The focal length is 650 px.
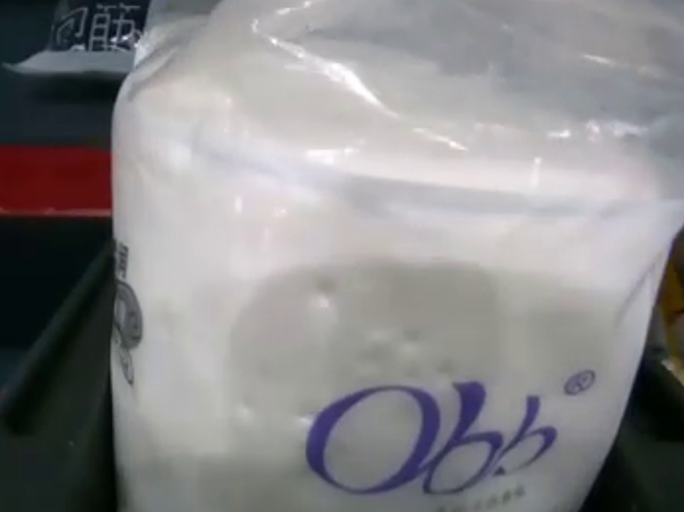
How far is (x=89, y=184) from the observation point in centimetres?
33.6

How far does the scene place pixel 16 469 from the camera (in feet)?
0.23

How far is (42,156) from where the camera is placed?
13.13 inches

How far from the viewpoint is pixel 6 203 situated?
0.34 m

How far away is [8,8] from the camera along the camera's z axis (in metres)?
0.41

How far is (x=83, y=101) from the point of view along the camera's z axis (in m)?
0.36

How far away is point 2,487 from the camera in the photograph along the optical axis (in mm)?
68

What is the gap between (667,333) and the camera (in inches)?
28.47
